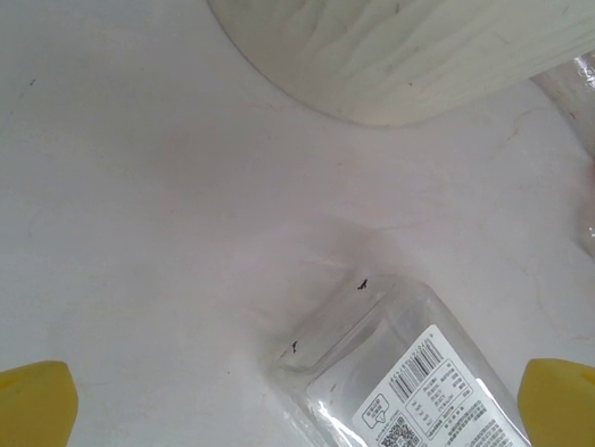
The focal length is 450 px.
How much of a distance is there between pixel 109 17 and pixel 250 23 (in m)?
0.074

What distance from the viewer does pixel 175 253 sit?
22.3 cm

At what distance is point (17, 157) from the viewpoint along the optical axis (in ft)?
0.665

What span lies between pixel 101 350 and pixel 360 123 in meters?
0.187

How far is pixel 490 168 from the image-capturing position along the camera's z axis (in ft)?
0.996

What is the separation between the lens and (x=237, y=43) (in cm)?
24.5

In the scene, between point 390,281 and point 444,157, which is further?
point 444,157

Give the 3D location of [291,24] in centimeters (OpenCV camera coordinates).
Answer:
(-0.3, -8.9, 19.8)

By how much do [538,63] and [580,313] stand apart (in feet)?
0.691

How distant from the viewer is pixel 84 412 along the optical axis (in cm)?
19.9

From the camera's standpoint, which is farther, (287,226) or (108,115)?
(287,226)

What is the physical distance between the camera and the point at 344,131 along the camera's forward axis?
0.874 ft

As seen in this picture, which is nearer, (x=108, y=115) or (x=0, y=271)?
(x=0, y=271)

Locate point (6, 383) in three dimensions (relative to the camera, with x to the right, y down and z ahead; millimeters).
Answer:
(-53, 29, 80)

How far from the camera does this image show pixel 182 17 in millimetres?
240

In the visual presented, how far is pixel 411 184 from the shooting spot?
279 millimetres

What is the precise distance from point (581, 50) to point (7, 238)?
9.93 inches
